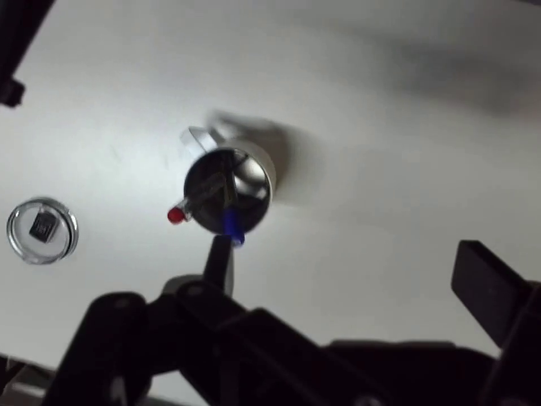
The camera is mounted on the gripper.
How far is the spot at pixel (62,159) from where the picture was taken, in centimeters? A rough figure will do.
about 48 centimeters
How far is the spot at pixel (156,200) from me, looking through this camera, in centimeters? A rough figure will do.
about 49 centimeters
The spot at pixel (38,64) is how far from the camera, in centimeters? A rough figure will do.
about 46 centimeters
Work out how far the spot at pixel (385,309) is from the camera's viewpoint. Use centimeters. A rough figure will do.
about 51 centimeters
